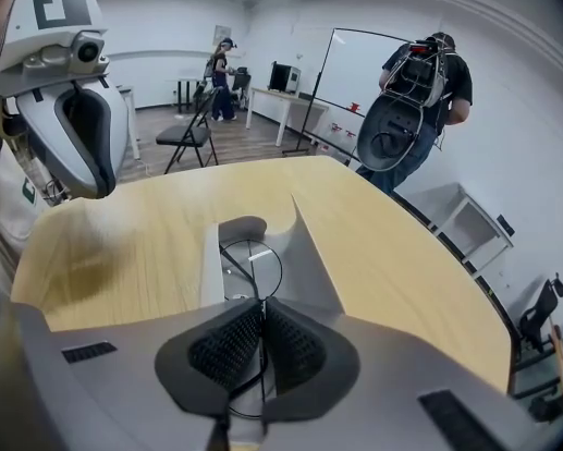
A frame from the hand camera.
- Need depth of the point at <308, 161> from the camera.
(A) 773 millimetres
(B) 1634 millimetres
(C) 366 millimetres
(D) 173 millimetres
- (C) 366 millimetres
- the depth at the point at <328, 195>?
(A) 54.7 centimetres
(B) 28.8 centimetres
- (B) 28.8 centimetres
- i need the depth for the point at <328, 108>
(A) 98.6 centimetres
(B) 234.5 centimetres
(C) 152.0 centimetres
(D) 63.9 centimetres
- (B) 234.5 centimetres
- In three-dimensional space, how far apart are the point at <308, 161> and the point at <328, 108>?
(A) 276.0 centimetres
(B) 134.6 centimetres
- (A) 276.0 centimetres
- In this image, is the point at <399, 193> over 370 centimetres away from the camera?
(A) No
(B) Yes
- (A) No
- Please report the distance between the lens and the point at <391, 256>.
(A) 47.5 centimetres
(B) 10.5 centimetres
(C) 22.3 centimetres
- (C) 22.3 centimetres
